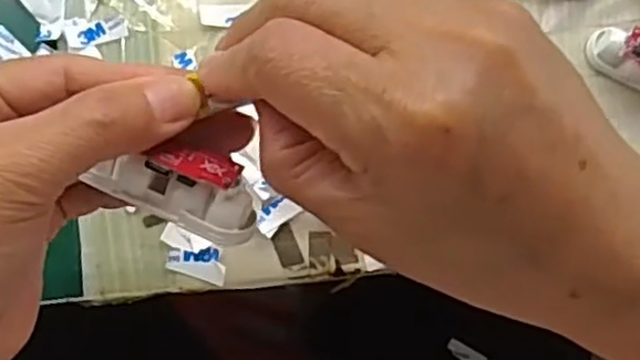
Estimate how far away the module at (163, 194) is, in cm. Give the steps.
Opposite edges: (96, 165), (253, 235)
Real size ≈ 5.3 cm
Size in pixels = √((253 − 96)² + (235 − 165)²) = 172 px
Focal length ≈ 760 px
Distance = focal length × real size ÷ size in pixels = 760 × 5.3 ÷ 172 = 23.4 cm
